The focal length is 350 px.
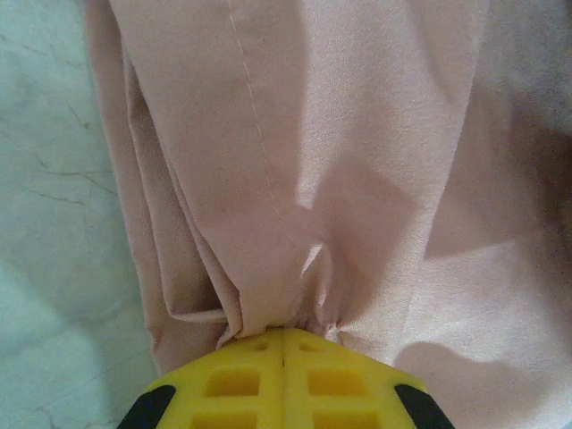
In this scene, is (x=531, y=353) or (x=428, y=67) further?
(x=531, y=353)

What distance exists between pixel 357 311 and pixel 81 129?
0.07 meters

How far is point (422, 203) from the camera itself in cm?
9.2

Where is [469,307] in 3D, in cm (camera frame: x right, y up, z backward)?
(6.7, -3.3, -12.3)

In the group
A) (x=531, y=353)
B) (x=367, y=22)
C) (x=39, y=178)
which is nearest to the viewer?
(x=39, y=178)

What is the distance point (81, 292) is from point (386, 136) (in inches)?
3.06

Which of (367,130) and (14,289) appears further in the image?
(367,130)

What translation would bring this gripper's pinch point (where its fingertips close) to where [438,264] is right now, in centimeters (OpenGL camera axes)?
(5.1, 1.9, -2.2)

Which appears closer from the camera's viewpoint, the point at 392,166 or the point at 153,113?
the point at 153,113

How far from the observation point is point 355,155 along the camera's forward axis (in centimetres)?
8.8

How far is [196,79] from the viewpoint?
0.07 metres

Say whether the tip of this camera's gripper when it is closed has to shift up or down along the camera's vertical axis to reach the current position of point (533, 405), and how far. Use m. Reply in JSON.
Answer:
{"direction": "down", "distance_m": 0.039}

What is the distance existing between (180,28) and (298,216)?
0.05 meters

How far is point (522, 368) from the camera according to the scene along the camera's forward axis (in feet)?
0.45

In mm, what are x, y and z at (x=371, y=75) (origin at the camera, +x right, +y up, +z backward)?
(22, 35, -86)

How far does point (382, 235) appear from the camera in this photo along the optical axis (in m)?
0.09

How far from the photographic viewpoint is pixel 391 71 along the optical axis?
87 mm

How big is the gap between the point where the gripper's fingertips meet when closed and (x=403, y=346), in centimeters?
4.7

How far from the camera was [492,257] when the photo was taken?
0.12m

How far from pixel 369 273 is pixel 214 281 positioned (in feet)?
0.13

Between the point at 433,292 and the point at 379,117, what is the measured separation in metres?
0.06

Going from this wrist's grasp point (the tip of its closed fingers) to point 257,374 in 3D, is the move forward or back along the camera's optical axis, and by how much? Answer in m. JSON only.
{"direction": "back", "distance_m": 0.023}

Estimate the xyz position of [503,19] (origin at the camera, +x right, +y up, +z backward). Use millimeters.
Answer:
(71, 62, -110)

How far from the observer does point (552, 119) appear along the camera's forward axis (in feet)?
0.41

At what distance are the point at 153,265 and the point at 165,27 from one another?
4.7 cm

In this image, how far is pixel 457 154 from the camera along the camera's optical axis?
11.4 cm

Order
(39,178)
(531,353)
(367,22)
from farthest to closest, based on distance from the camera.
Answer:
(531,353) → (367,22) → (39,178)
